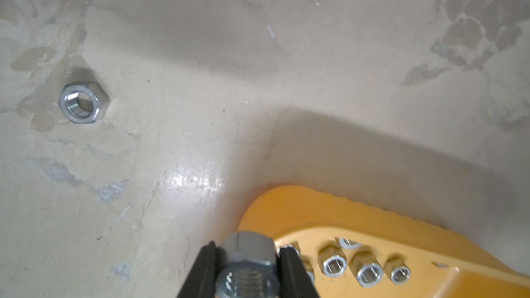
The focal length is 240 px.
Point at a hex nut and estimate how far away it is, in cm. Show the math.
Position in the image: (331, 257)
Opposite edges: (325, 247), (339, 275)
Size in the image = √((339 − 325)² + (275 − 247)²) = 31 px
True size ≈ 2.6 cm
Depth = focal length × true size ÷ size in the image = 240 × 2.6 ÷ 31 = 20.1 cm
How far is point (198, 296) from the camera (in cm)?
6.7
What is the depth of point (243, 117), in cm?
17.3
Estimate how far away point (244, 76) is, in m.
0.165
